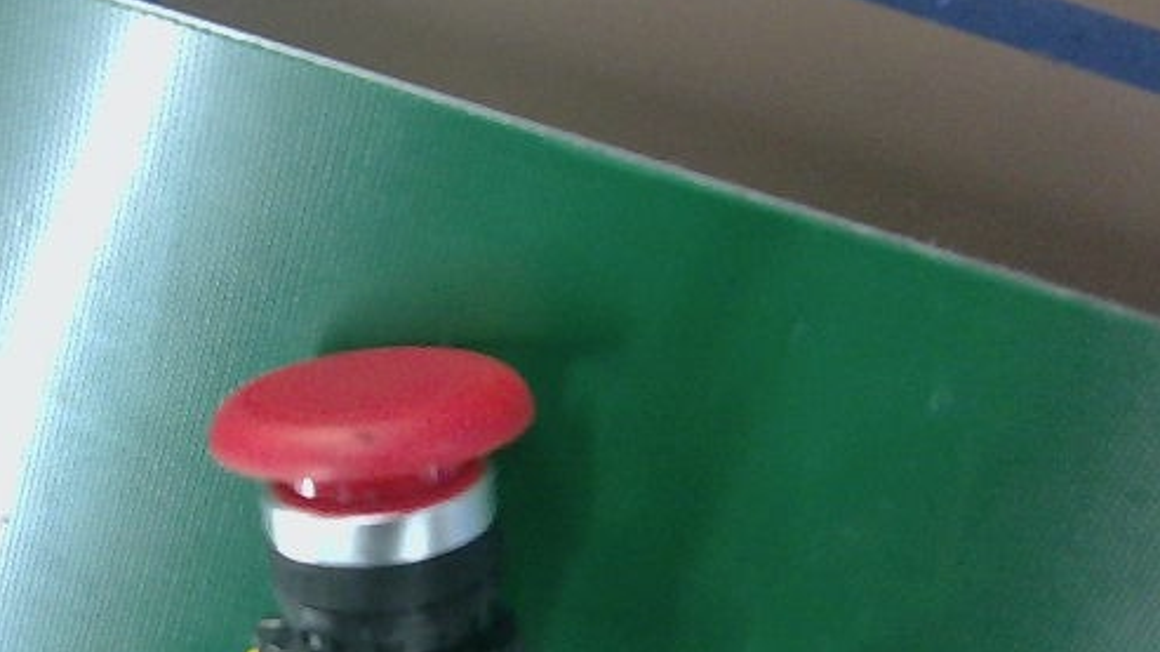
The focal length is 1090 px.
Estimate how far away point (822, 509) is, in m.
0.143
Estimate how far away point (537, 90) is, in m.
0.203
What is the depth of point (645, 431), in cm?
14.4
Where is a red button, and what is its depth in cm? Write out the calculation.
Location: (372, 429)
Edges: (210, 438), (529, 421)
Size in pixels = sqrt((529 - 210)**2 + (438 - 421)**2) = 319 px
True size ~ 3.8 cm
Depth = focal length * true size / size in pixels = 1090 * 3.8 / 319 = 13.0 cm
